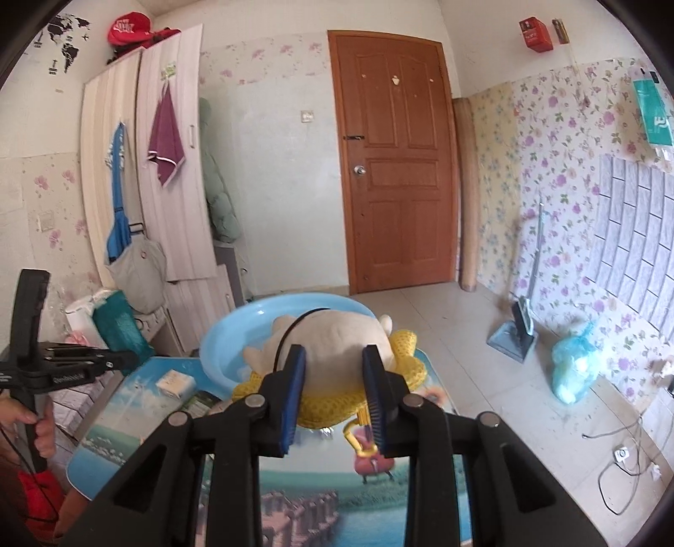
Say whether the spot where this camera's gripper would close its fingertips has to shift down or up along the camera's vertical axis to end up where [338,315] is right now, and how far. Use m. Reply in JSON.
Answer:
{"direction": "up", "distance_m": 0.022}

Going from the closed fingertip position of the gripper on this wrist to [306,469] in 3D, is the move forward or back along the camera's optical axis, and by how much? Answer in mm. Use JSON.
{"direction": "forward", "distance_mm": 109}

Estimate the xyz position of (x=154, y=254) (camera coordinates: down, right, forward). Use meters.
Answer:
(-0.126, -0.773, 0.920)

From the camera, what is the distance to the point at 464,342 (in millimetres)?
1281

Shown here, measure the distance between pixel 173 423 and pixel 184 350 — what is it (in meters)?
1.36

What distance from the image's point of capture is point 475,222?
64.81 inches

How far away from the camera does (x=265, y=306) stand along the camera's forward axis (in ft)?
1.50

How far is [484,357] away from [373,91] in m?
1.79

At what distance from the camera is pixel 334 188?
1.65 m

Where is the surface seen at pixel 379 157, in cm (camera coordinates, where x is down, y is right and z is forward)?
(-86.1, 30.9, 158.7)

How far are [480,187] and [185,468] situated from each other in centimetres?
201.5

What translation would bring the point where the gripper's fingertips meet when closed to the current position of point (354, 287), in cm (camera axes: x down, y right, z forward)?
(-0.9, 15.4, 180.4)

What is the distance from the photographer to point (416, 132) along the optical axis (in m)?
1.53

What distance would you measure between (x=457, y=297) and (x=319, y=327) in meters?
1.87

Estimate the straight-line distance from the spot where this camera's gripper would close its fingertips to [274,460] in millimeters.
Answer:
224

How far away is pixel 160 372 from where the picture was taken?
0.41 meters

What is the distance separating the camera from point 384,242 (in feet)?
5.98

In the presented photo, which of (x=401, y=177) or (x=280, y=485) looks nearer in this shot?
(x=280, y=485)

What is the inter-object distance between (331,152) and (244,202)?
66.4 centimetres

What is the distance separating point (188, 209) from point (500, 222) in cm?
177.6

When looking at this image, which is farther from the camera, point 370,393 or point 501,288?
point 501,288

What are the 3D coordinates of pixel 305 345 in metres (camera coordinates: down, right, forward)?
(0.028, -0.013, 0.115)

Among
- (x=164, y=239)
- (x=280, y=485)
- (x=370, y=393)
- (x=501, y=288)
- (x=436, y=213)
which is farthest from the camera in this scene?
(x=436, y=213)

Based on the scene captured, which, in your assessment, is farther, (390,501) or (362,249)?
(362,249)

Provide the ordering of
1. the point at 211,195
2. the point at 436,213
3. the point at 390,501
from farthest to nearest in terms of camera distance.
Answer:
1. the point at 436,213
2. the point at 211,195
3. the point at 390,501

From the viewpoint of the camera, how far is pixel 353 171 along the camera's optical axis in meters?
1.61

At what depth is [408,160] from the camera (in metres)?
1.61
